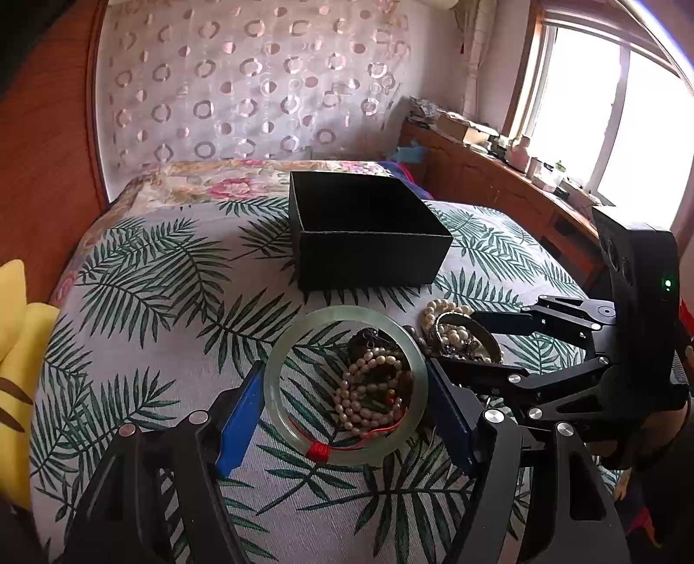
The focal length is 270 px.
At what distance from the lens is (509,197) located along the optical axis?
1.214 metres

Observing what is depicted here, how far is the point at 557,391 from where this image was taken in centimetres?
10.5

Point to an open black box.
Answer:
(369,234)

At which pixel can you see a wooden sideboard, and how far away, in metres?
(499, 182), 1.248 metres

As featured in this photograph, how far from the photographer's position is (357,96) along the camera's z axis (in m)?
1.627

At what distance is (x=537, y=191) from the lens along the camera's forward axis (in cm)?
103.4

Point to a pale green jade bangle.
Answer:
(347,391)

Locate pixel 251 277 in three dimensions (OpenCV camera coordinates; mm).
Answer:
(-81, -15, 218)

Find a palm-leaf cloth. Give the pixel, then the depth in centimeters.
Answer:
(143, 304), 17.6 centimeters

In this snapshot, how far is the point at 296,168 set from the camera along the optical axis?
1197 millimetres

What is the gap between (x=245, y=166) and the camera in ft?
3.727

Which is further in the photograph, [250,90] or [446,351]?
[250,90]

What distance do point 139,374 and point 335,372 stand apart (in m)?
0.138

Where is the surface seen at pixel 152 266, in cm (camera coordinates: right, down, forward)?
(-18.7, -2.8, 20.7)

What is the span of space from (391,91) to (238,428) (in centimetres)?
233.5

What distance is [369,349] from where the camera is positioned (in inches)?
6.65

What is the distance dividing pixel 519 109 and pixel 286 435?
88.50 inches

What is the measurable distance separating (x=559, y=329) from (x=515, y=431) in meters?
0.139

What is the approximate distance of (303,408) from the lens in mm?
148

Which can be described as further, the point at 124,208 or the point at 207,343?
the point at 124,208

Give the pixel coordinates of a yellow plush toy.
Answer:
[18, 347]

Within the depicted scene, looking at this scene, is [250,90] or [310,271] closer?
[310,271]
